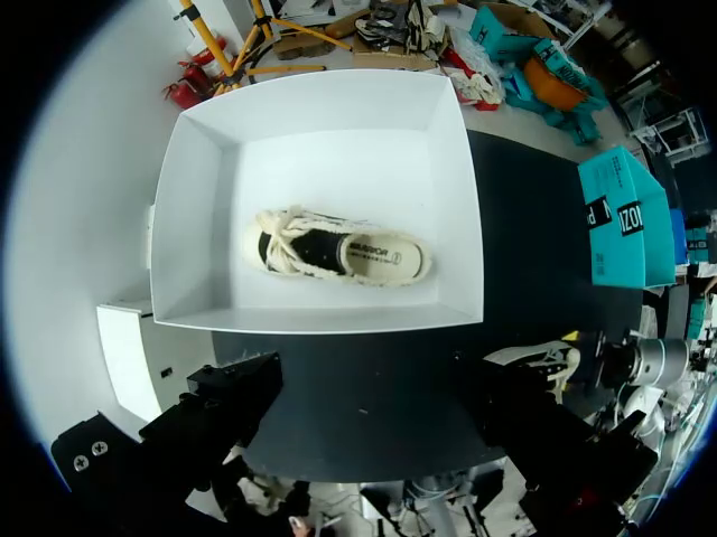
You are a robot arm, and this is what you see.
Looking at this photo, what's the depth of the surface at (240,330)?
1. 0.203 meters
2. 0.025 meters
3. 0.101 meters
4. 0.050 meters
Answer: 1
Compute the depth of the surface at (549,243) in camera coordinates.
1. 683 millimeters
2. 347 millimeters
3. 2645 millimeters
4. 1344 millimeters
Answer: 2
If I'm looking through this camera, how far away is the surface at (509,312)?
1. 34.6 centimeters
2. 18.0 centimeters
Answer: 1
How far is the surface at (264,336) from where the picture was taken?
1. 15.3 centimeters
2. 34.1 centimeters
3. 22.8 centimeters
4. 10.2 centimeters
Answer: 2
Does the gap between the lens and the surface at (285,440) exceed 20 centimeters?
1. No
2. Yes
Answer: 2
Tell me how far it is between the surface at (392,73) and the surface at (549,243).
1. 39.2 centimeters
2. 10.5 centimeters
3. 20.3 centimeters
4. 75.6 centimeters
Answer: 1
